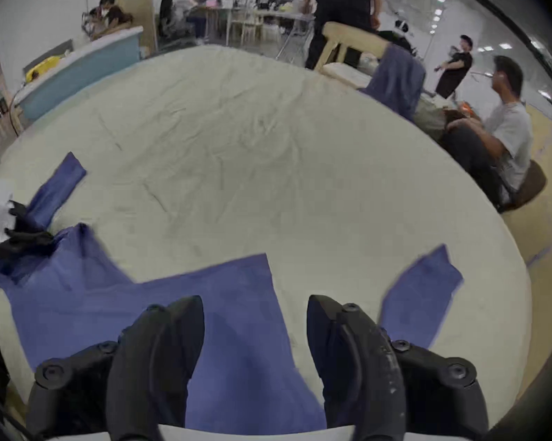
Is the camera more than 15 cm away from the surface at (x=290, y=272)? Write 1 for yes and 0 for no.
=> 1
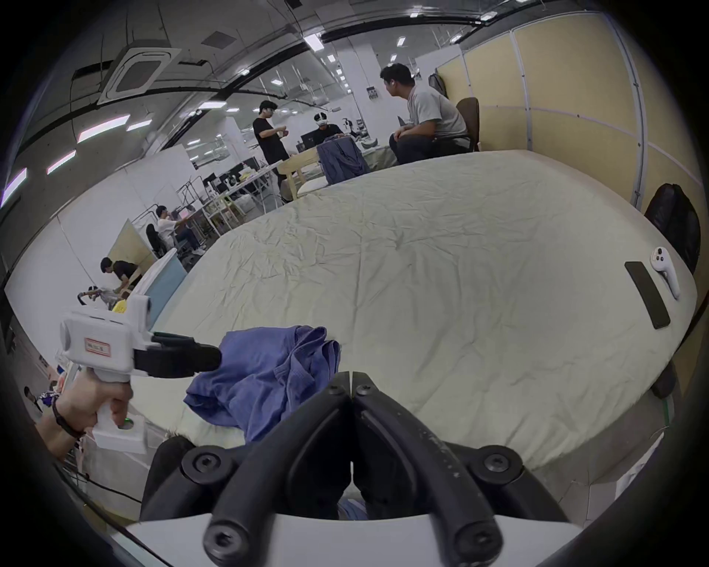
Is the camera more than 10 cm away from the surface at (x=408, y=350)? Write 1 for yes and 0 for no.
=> 1
